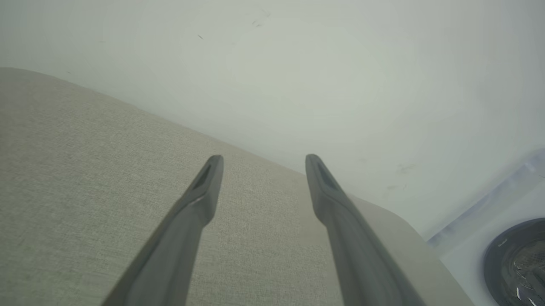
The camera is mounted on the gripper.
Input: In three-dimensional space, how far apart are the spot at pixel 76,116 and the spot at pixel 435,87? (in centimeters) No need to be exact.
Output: 89 cm
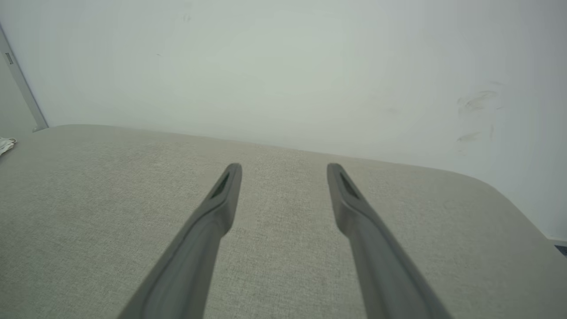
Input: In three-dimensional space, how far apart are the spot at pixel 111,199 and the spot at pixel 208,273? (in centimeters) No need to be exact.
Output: 32 cm
